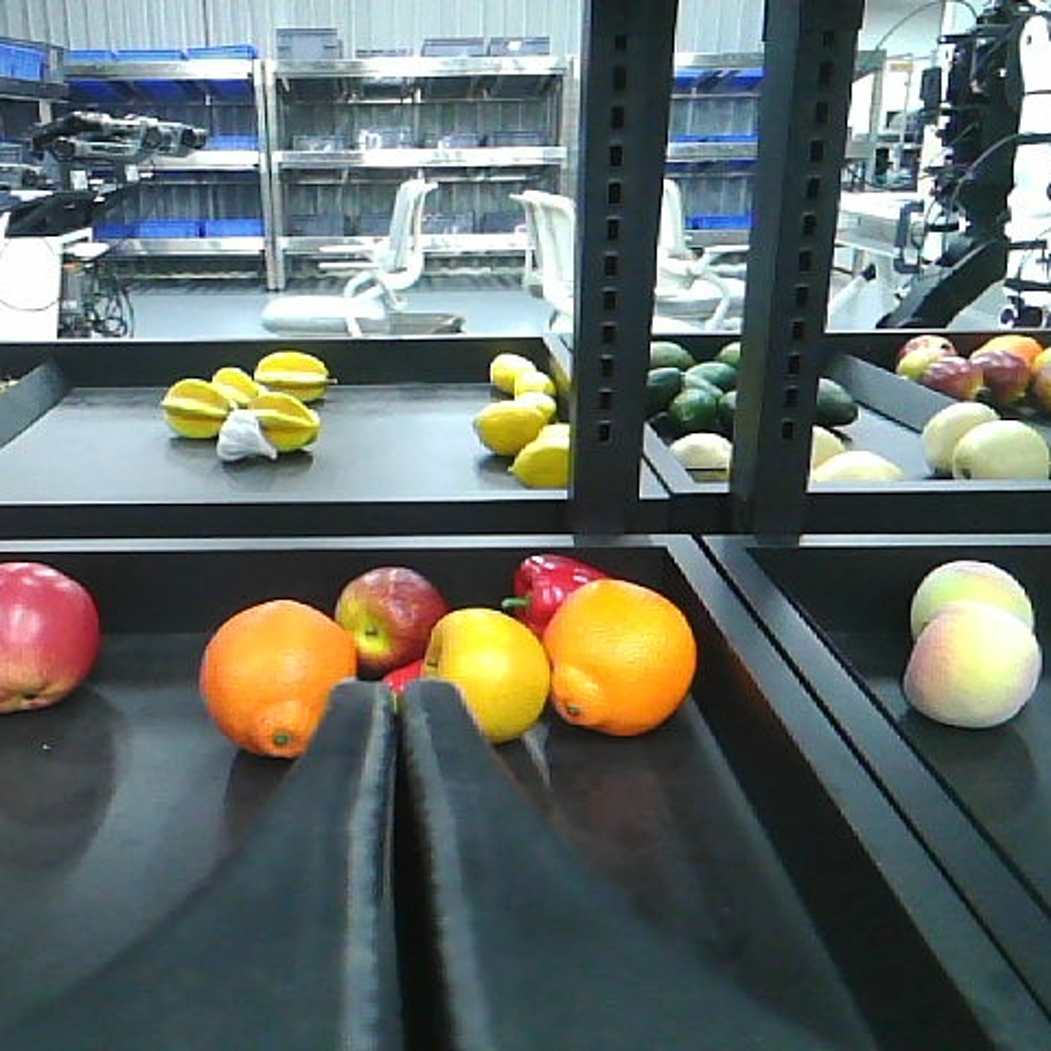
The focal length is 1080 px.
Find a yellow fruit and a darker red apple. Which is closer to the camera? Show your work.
Yellow fruit: pixel (193, 403), depth ≈ 132.3 cm
Darker red apple: pixel (25, 622), depth ≈ 68.6 cm
Comparison: 68.6 < 132.3
Answer: darker red apple
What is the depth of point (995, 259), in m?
2.325
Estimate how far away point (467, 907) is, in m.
0.074
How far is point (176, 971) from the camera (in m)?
0.065
